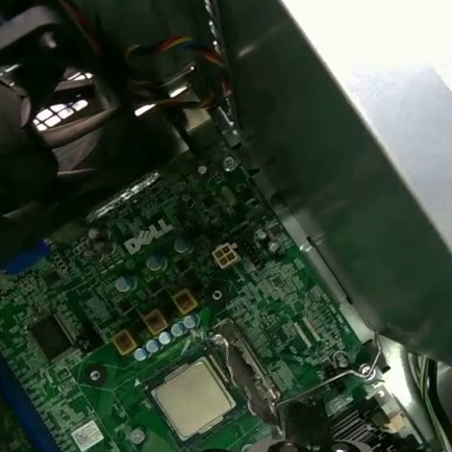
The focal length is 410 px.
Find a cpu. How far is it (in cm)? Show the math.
Location: (195, 396)
Opposite edges: (176, 370), (212, 427)
Size in pixels = sqrt((212 - 176)**2 + (427 - 370)**2) = 67 px
Real size ~ 3.4 cm
Depth = focal length * real size / size in pixels = 410 * 3.4 / 67 = 20.8 cm
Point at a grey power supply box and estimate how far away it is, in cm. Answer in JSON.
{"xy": [448, 177], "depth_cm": 8.1}
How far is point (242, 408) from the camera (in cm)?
21.0
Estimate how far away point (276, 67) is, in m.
0.108
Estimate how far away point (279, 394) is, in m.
0.212
